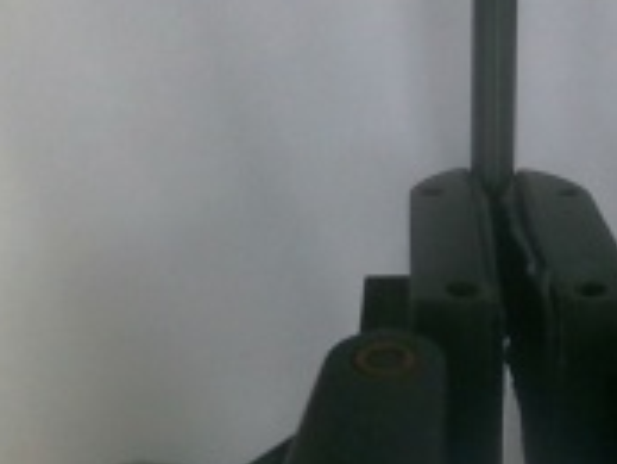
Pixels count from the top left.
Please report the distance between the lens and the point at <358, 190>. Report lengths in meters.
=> I'd say 0.134 m.
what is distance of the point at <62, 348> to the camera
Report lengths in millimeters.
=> I'd say 143 mm.
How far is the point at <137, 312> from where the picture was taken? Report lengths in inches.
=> Looks like 5.5 in.
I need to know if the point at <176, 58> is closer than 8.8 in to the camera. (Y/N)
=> Y
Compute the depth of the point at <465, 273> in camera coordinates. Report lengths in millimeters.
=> 79 mm or so.
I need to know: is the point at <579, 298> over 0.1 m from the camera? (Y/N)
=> N
